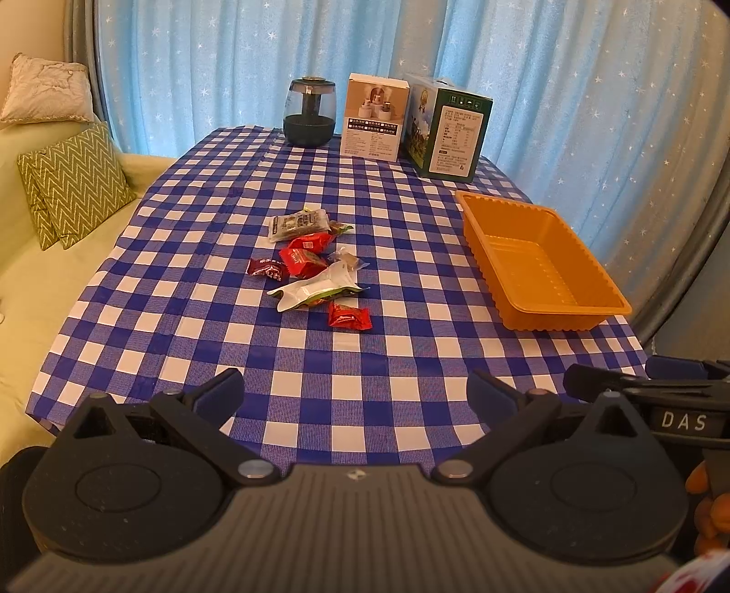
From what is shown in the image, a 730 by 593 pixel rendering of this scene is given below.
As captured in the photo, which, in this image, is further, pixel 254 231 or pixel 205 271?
pixel 254 231

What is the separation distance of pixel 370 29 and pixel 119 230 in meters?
1.07

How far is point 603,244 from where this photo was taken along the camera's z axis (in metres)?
1.07

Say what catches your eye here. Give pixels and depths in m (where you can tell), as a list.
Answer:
- white box [375, 117]: 0.696 m
- white-green pouch [317, 288]: 0.379 m
- dark glass jar [309, 114]
- empty orange tray [543, 262]: 0.529 m
- green box [447, 132]: 0.643 m
- dark bar [266, 268]: 0.404 m

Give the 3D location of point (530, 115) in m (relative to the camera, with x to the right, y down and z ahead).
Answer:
(0.549, -0.545, 0.869)

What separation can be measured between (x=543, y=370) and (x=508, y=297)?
105 mm

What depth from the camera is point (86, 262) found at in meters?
0.85

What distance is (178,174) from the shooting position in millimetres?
597

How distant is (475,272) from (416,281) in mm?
102

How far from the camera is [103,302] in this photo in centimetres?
33.8

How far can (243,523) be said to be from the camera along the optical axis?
44mm

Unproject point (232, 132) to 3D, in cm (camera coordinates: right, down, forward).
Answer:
(-33.8, -43.0, 82.4)

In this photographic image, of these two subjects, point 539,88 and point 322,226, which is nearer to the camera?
point 322,226

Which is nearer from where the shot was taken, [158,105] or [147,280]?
[147,280]

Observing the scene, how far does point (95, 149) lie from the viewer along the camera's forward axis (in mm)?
931

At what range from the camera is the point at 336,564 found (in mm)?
38

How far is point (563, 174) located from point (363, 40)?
76.7cm

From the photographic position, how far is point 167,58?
93.4 cm
